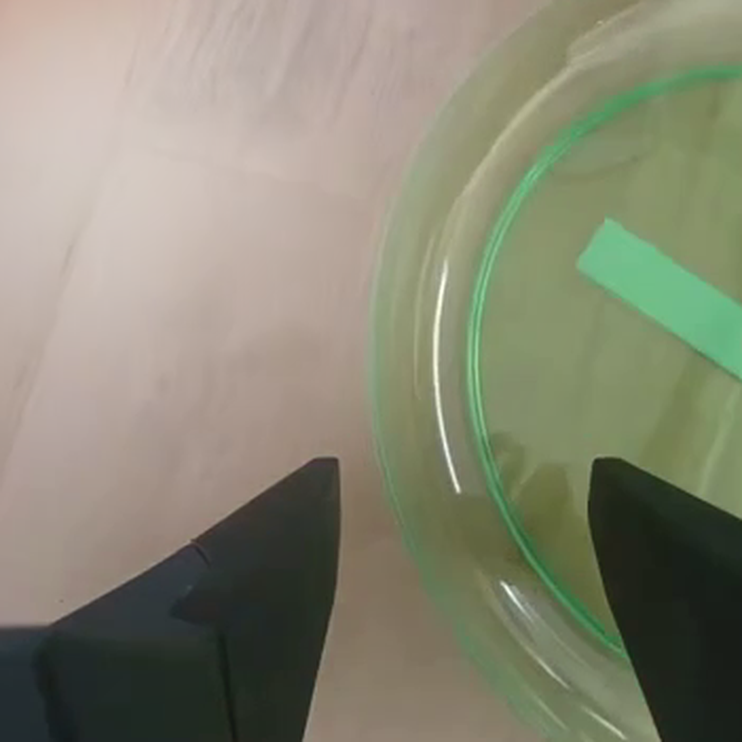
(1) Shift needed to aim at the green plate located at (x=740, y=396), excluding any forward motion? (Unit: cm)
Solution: right: 5.0 centimetres; up: 1.1 centimetres
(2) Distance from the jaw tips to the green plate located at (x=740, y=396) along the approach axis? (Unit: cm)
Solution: around 1.8 centimetres
